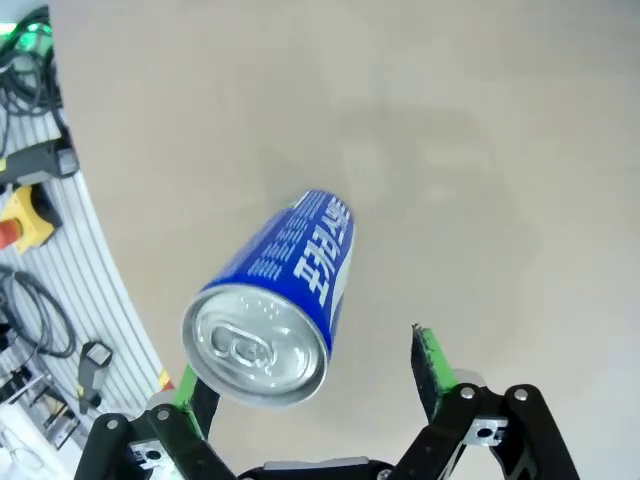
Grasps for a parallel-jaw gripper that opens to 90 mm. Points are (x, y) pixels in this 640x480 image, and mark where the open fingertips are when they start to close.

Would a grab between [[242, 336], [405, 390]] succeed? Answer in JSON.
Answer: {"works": false, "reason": "finger_hits_object"}

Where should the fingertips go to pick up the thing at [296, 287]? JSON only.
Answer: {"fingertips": [[191, 263], [361, 349]]}

